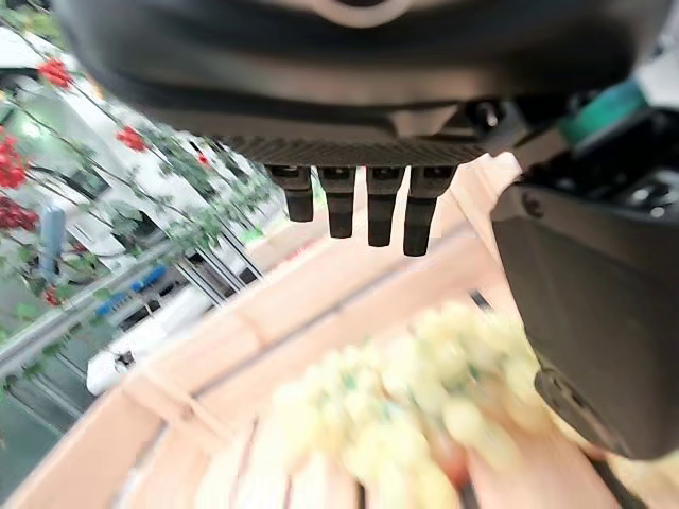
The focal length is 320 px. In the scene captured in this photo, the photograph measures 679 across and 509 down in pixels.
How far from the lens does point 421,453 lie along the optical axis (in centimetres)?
16.4

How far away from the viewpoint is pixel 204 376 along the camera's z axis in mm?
366

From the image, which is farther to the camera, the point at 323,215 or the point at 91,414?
the point at 323,215

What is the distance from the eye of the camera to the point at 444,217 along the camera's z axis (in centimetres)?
29.6

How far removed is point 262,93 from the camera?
5.0 cm

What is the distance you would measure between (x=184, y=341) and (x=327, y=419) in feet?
0.744

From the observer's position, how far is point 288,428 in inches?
8.28

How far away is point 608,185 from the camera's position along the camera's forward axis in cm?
5.3

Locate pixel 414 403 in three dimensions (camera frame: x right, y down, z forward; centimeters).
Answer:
(3.2, 7.7, 17.9)

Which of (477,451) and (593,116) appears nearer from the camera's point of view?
(593,116)

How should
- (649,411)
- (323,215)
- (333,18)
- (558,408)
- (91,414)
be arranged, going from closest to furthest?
(333,18) → (649,411) → (558,408) → (91,414) → (323,215)

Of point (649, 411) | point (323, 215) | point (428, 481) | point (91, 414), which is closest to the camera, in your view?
point (649, 411)

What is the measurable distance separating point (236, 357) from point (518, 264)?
0.348m

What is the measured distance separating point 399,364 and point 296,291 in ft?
0.545

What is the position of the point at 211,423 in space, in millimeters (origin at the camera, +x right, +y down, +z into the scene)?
(-164, 179, 363)

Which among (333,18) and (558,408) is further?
(558,408)

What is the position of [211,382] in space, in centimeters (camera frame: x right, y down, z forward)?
(-16.6, 13.4, 36.8)

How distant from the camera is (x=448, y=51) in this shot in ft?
0.149

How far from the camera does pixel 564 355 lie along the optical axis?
78 millimetres

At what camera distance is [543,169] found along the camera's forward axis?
0.061m

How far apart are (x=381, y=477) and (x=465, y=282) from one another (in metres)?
0.202

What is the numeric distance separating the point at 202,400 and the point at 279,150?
0.389m
